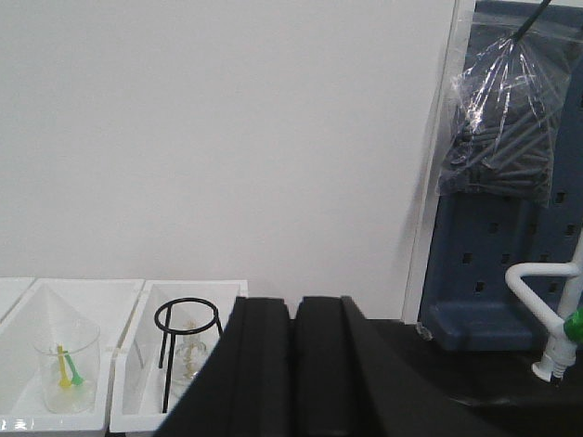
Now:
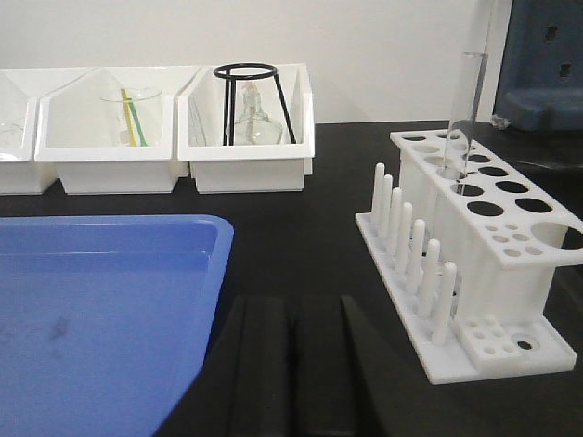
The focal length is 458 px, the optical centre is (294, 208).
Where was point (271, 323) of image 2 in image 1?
on the gripper
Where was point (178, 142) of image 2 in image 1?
[111, 410]
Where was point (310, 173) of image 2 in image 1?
hidden
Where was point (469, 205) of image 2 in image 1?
out of view
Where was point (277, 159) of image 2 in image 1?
hidden
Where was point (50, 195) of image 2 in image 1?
out of view
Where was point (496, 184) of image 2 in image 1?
out of view
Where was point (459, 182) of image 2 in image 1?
out of view
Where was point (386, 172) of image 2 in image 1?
hidden
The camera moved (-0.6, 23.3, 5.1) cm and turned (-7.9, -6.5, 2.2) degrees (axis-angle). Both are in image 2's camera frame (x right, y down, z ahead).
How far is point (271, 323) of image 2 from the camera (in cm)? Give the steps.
Same point in image 1: it moves with the camera, so can't triangulate
Depth by eye ≈ 9.7 cm
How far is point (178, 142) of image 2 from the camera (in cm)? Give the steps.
Same point in image 1: (111, 410)
Lens distortion: small
With the camera's turn undone = (111, 410) rotated by (7.9, 6.5, -2.2) degrees = (182, 338)
Disparity in y = 338 − 142 = 196 px
Pixels from centre = 338 − 208 = 130 px
Depth = (focal length × move down − pixels from centre × move ahead) / disparity = (458 × 23.3 − 130 × 5.1) / 196 = (10671.4 − 663) / 196 = 10008.4 / 196 = 51.1 cm
